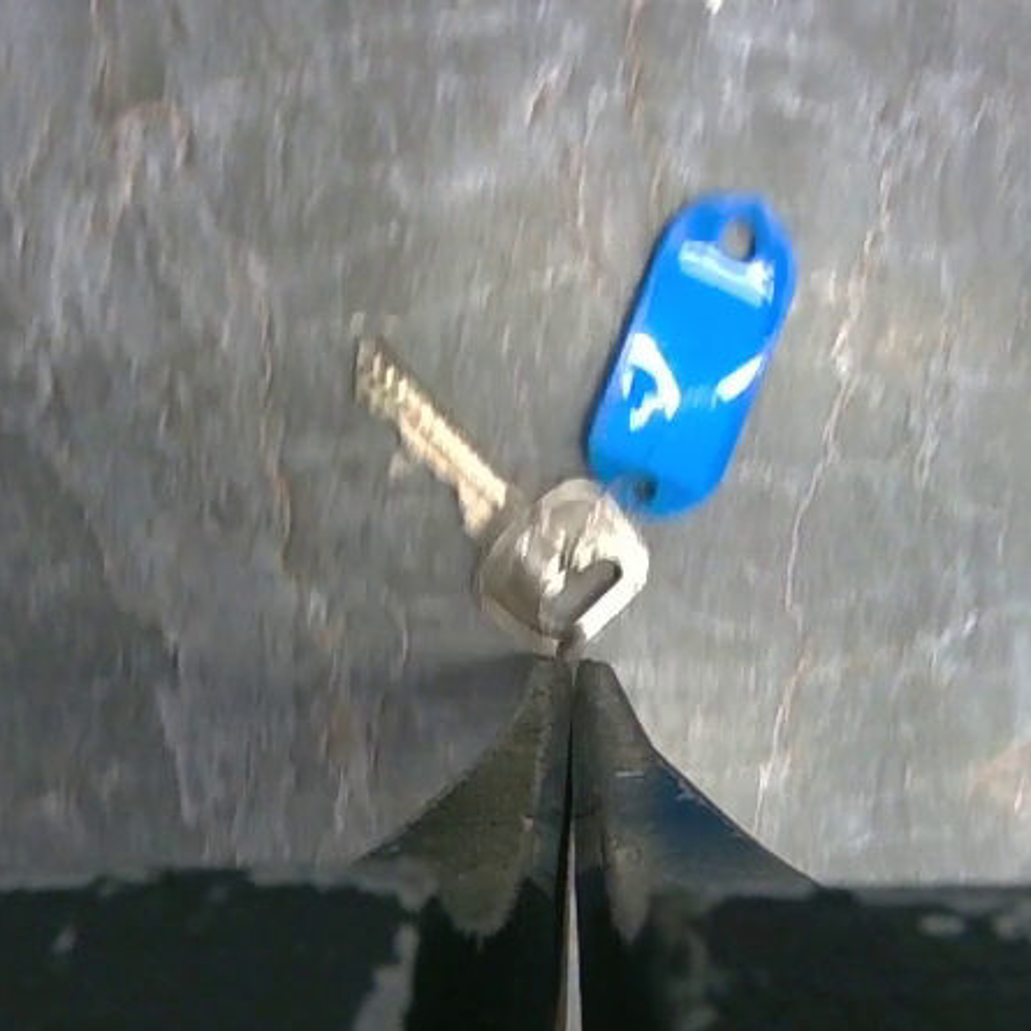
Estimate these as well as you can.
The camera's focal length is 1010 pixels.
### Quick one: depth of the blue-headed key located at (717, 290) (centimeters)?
about 14.9 cm

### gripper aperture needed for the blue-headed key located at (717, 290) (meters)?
about 0.022 m

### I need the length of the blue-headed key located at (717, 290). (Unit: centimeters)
about 5.0 cm

